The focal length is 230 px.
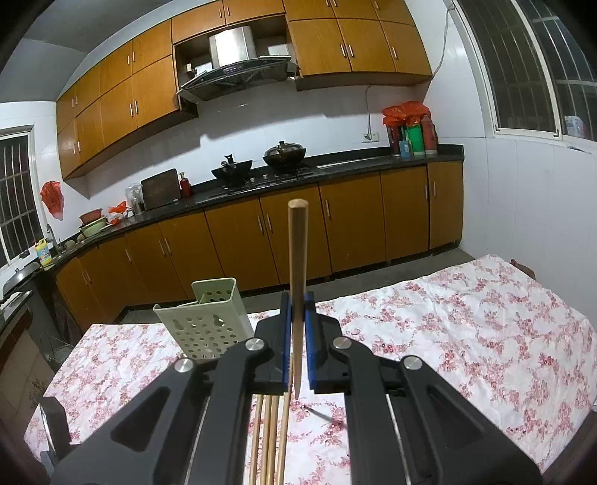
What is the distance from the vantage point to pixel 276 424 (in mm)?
233

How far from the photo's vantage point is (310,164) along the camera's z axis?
1.883 metres

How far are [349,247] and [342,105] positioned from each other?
123.9cm

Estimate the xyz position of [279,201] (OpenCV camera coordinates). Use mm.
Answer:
(-112, -265, 1423)

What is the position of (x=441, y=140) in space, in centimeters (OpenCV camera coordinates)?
(124.7, -89.3, 154.7)

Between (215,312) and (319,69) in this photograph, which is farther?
(319,69)

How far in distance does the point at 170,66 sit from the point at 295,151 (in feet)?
4.106

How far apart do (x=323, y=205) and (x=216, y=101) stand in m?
1.336

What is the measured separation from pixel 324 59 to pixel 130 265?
2183 millimetres

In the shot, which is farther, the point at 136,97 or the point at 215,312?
the point at 136,97

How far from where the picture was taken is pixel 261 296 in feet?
5.467

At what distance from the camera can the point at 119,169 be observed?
1757 millimetres

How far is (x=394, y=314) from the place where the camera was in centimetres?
39.5

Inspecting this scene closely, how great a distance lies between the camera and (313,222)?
58.54 inches

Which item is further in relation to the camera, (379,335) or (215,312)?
(379,335)

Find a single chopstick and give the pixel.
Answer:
(297, 246)

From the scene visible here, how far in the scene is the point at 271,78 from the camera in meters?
1.500

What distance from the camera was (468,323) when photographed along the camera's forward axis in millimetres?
309
